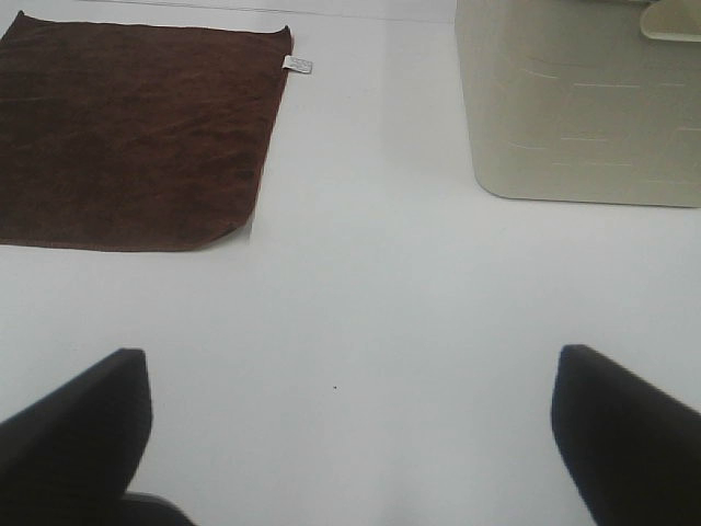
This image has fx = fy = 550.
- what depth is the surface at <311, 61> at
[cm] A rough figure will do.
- 62 centimetres
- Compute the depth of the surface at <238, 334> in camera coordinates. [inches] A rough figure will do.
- 16 inches
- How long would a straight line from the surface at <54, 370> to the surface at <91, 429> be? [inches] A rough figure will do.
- 13 inches
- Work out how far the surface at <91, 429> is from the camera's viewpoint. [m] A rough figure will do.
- 0.09 metres
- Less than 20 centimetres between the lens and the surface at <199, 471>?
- nope
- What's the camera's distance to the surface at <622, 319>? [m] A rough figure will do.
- 0.42 metres
